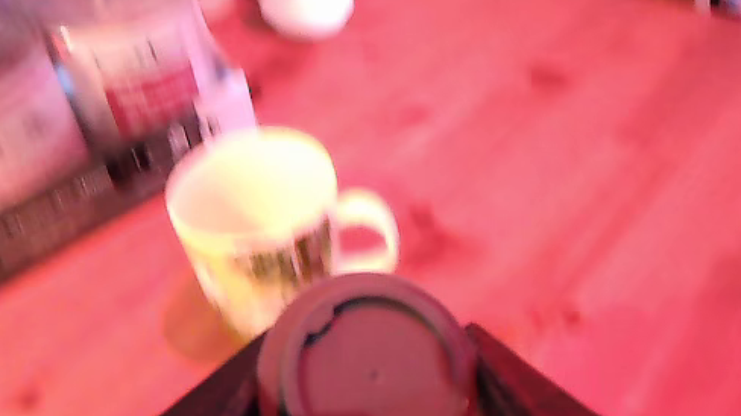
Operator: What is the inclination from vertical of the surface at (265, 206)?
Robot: About 10 degrees
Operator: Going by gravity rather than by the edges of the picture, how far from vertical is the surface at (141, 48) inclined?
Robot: About 2 degrees
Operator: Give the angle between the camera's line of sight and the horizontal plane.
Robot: About 43 degrees
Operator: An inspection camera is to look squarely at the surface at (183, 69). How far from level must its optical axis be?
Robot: About 0 degrees
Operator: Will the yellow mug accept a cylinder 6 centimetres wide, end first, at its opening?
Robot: Yes
